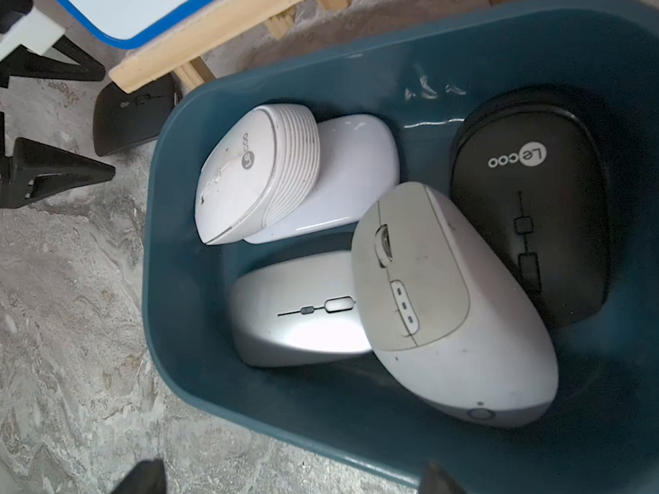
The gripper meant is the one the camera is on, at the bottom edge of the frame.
How far left or right of the fingertips is the black mouse at 530,194, in cm? Roughly is fine.
Estimate: 10 cm to the right.

Ignoring left-right and up-down, how far ahead of the fingers along the gripper's pointing direction is the black mouse at 530,194, in cm? Roughly is fine.
Still 10 cm.

My camera shows the black mouse at 530,194; should I move up or down in this frame to point straight at it?
In the picture, up.

